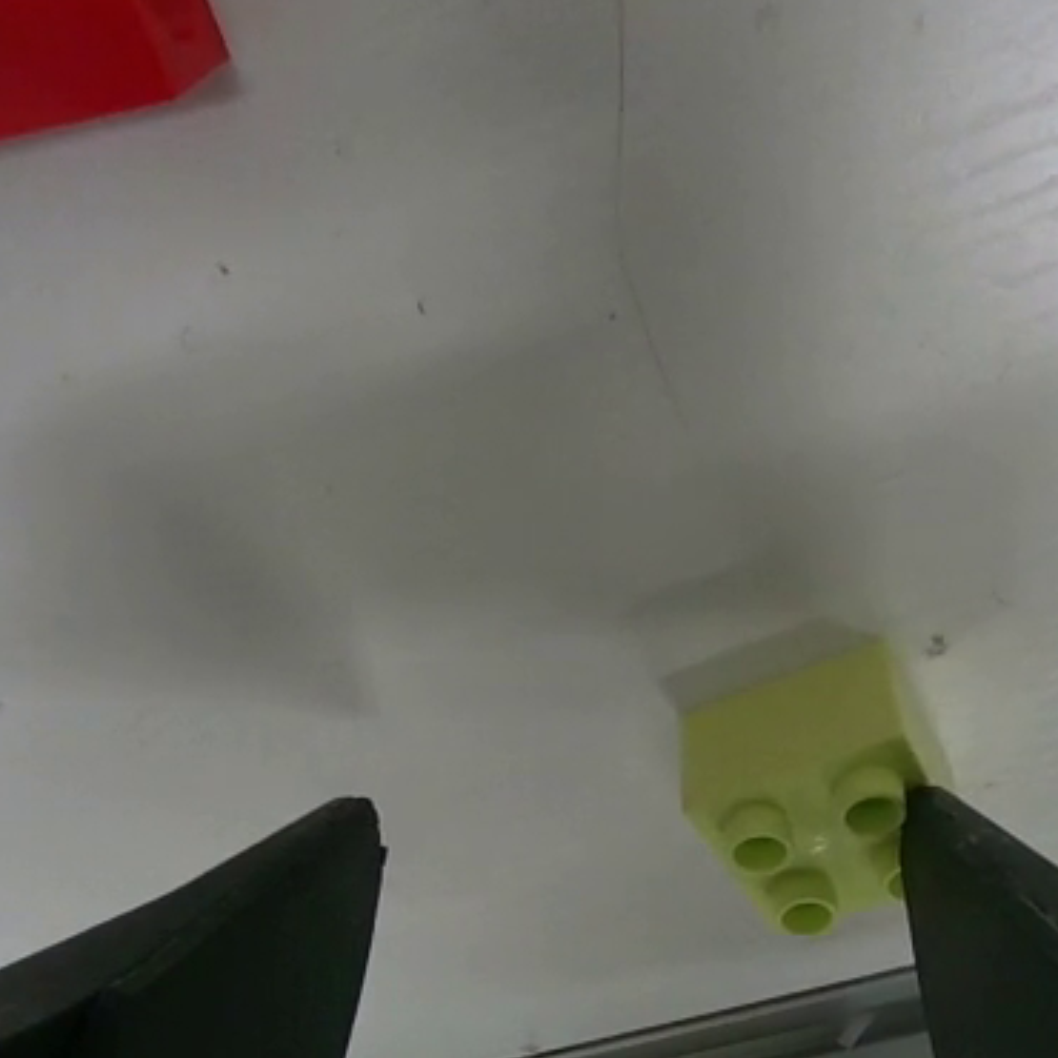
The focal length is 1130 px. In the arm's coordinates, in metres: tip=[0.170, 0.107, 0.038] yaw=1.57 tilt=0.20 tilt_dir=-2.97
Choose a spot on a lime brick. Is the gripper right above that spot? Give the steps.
Lime brick: at (807, 807)
Going straight down, the gripper lands at: (646, 714)
Gap right in the image: about 0.022 m
Gap up in the image: about -0.001 m
Image right, in the arm's axes = (cos(yaw), sin(yaw)) = (cos(1.57), sin(1.57)) = (0.001, 1.000)
Image up, in the arm's axes = (-sin(yaw), cos(yaw)) = (-1.000, 0.001)
Move = gap right * image right + gap up * image up = 0.022 * (0.001, 1.000) + (-0.001) * (-1.000, 0.001) = (0.001, 0.022) m
New position = tip + move = (0.170, 0.107) + (0.001, 0.022) = (0.171, 0.129) m
Length of the move = sqrt(0.001^2 + 0.022^2) = 0.022 m
Lined up (within 0.02 m)? 0.022 >= 0.02, so no
